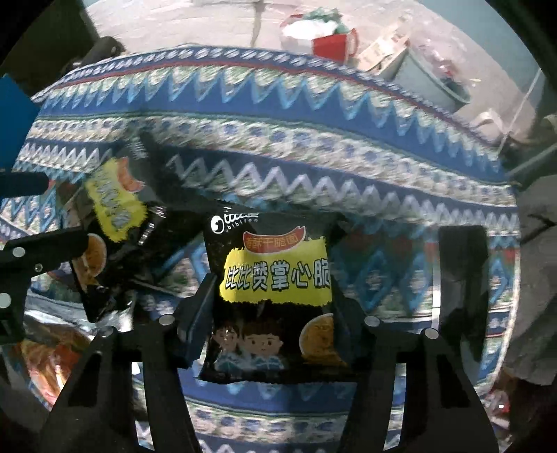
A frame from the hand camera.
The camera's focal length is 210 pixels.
Estimate depth: point 378,181. I need it in cm.
=> Around 14.2 cm.
Give me the depth of point 374,113. I need it in cm.
=> Around 13.9 cm.
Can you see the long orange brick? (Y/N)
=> N.
What's nearer the camera in this picture, point 240,209 or the yellow label @ 274,275?
=> The yellow label @ 274,275.
